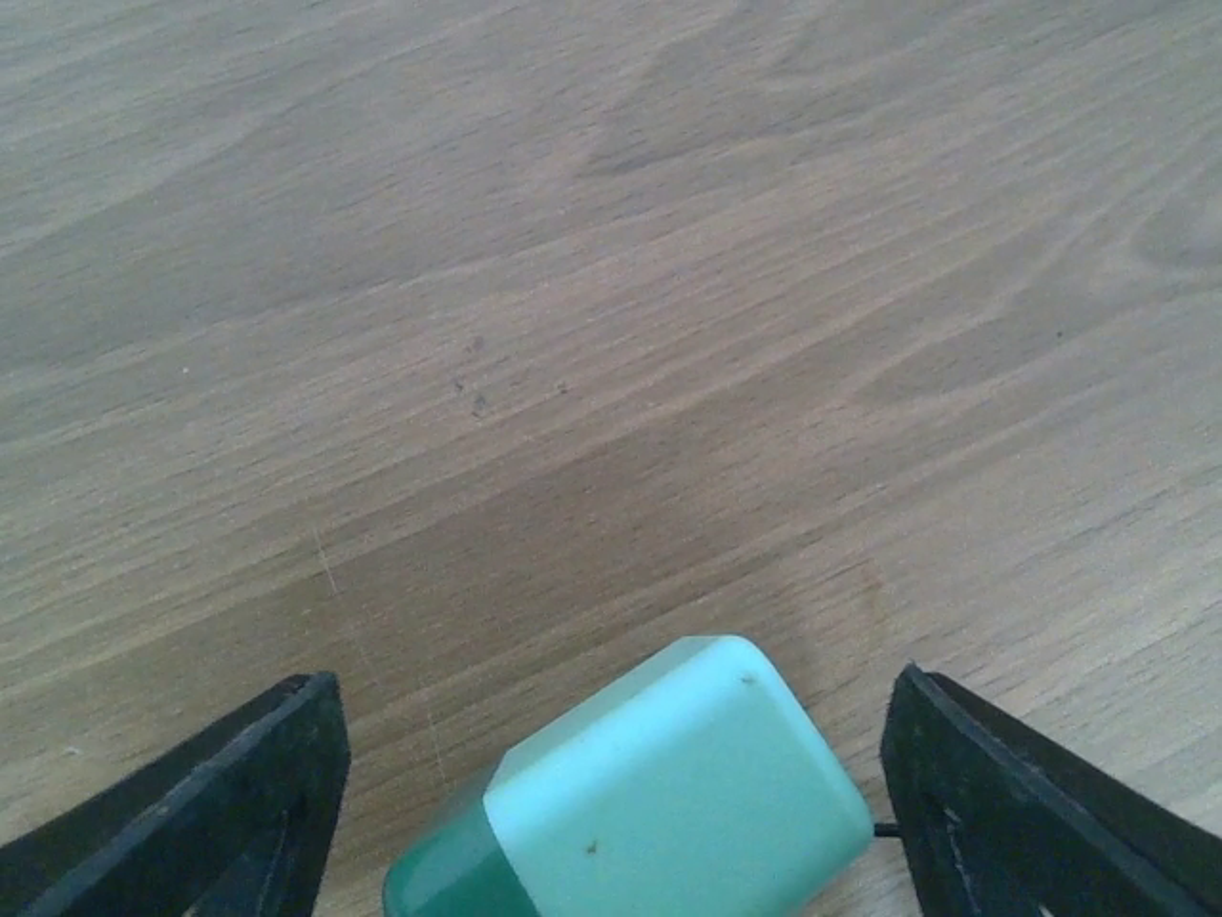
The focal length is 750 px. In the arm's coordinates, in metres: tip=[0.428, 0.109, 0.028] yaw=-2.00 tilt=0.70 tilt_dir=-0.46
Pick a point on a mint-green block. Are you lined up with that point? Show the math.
Mint-green block: pixel (669, 793)
Going straight down, the gripper lands at: (617, 718)
Gap right in the picture ≈ 0.004 m
Gap up in the picture ≈ -0.005 m
Picture right, in the arm's axes = (cos(yaw), sin(yaw)) = (cos(-2.00), sin(-2.00)) = (-0.416, -0.909)
Picture up, in the arm's axes = (-sin(yaw), cos(yaw)) = (0.909, -0.416)
Move = gap right * picture right + gap up * picture up = 0.004 * (-0.416, -0.909) + (-0.005) * (0.909, -0.416) = (-0.006, -0.002) m
Goal = tip + move = (0.428, 0.109) + (-0.006, -0.002) = (0.422, 0.107) m
Length of the move = sqrt((-0.006)^2 + (-0.002)^2) = 0.006 m
Lined up (within 0.02 m)? 0.006 < 0.02, so yes
